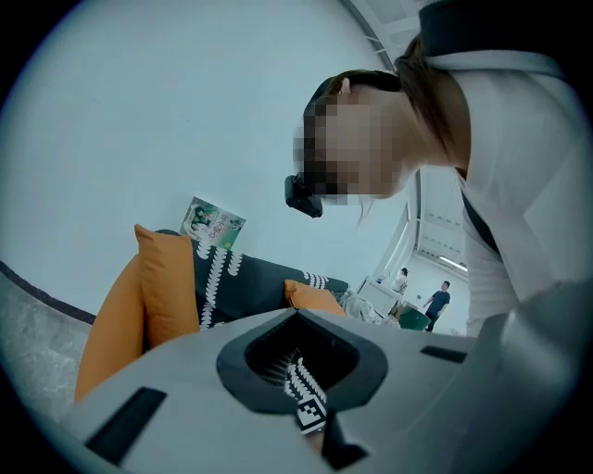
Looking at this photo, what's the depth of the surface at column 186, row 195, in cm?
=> about 38.0 cm
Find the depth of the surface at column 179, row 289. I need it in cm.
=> about 29.8 cm
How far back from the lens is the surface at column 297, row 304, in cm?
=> about 61.8 cm
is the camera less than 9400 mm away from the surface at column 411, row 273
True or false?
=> true
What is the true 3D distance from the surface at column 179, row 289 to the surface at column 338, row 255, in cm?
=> about 100.7 cm
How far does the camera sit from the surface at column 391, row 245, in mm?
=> about 2227 mm
